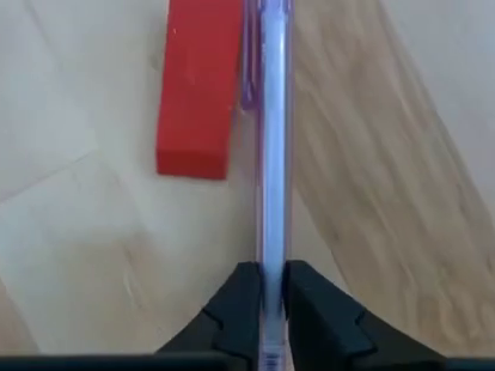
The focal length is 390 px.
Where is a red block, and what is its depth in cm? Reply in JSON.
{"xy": [205, 14], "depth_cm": 10.0}
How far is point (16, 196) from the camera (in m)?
0.106
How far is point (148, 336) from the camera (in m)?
0.107
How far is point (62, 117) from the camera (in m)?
0.106
